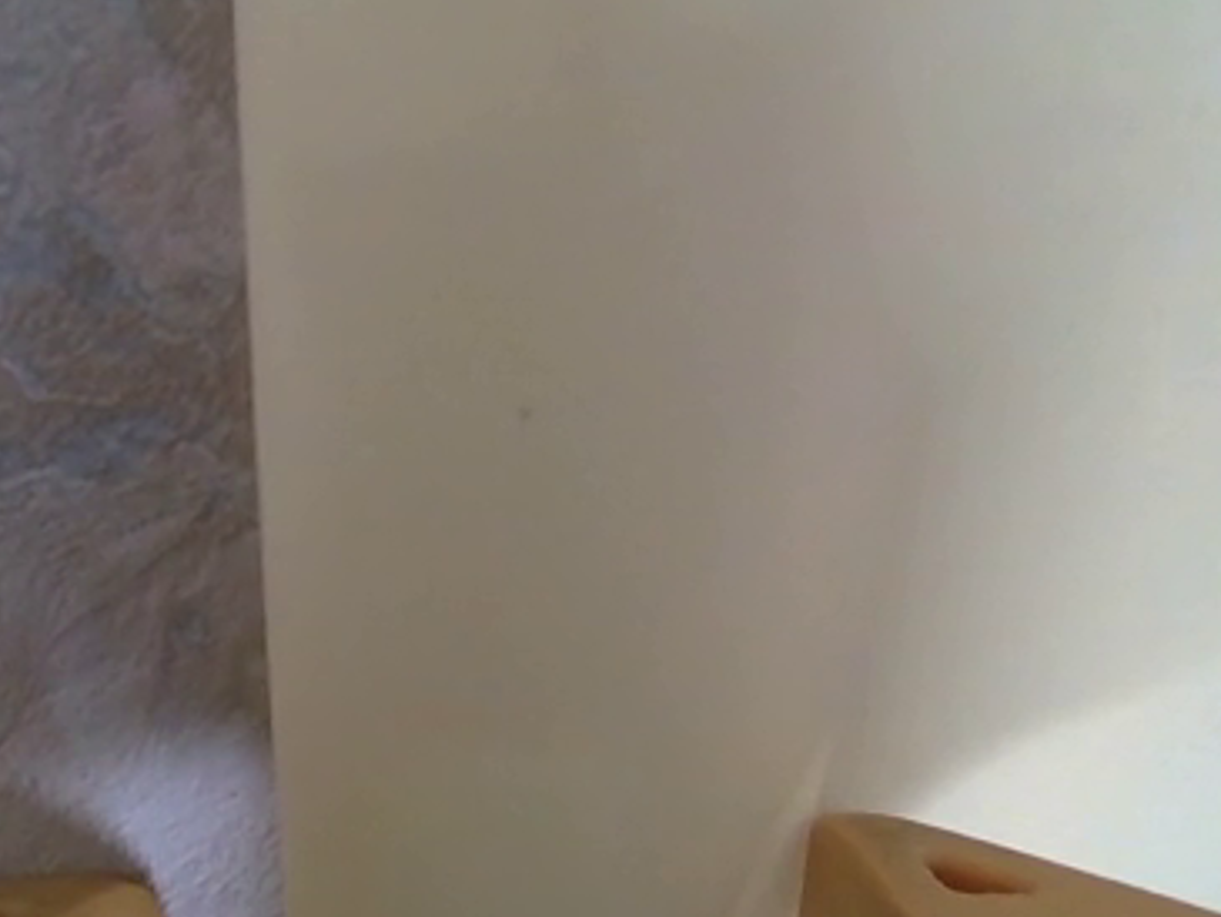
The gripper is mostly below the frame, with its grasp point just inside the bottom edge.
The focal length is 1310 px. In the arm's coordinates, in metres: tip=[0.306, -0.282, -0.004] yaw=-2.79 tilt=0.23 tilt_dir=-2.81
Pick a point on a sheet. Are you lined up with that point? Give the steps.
Sheet: pixel (784, 279)
Where the gripper would land: (446, 879)
Error right in the image ≈ 0.012 m
Error up in the image ≈ 0.051 m
Image right, in the arm's axes = (cos(yaw), sin(yaw)) = (cos(-2.79), sin(-2.79)) = (-0.939, -0.344)
Image up, in the arm's axes = (-sin(yaw), cos(yaw)) = (0.344, -0.939)
Move = error right × image right + error up × image up = 0.012 × (-0.939, -0.344) + 0.051 × (0.344, -0.939) = (0.006, -0.052) m
Goal = tip + move = (0.306, -0.282) + (0.006, -0.052) = (0.312, -0.334) m
Length of the move = √(0.006² + (-0.052)²) = 0.052 m
Lined up (within 0.02 m)? 0.052 ≥ 0.02, so no
